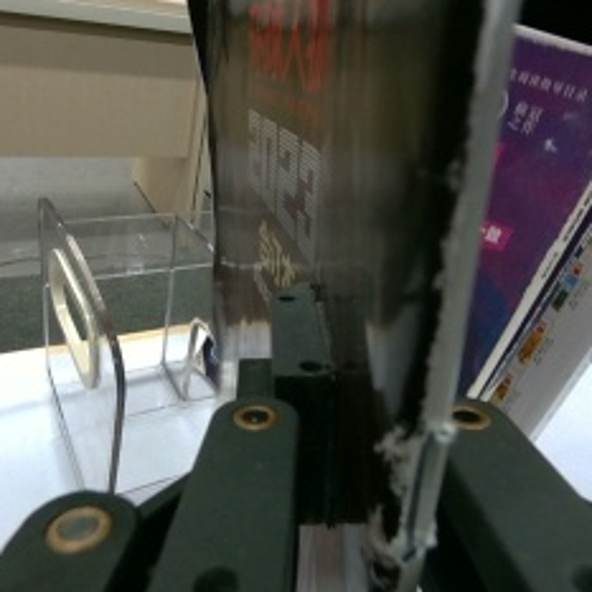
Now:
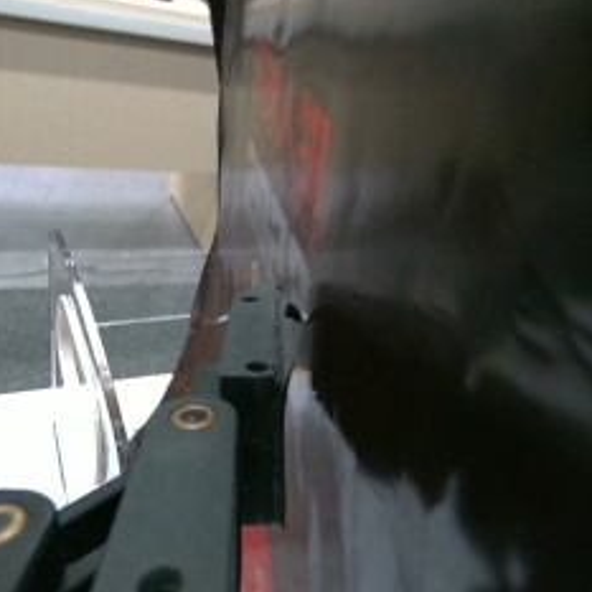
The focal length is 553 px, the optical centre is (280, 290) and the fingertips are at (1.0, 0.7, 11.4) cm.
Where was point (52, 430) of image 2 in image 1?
[50, 389]
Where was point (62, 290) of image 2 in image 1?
[53, 245]
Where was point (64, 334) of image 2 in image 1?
[60, 287]
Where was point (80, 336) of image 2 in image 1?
[78, 287]
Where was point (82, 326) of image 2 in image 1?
[79, 277]
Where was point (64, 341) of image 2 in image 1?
[61, 295]
